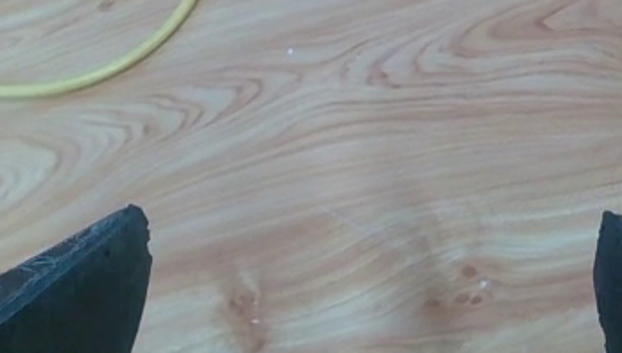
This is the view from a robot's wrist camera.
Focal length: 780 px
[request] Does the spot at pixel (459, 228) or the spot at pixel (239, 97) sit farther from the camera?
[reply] the spot at pixel (239, 97)
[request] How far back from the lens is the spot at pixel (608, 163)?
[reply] 29.3 centimeters
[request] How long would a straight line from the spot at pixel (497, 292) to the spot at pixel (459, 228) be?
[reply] 2.9 centimeters
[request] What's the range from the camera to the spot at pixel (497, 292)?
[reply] 29.2 centimeters
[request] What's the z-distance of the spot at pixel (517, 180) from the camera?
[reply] 30.2 centimeters
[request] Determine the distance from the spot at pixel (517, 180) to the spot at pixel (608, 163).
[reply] 3.6 centimeters
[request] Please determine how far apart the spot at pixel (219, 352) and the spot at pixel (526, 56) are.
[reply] 17.4 centimeters
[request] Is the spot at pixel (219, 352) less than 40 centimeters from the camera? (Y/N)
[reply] Y
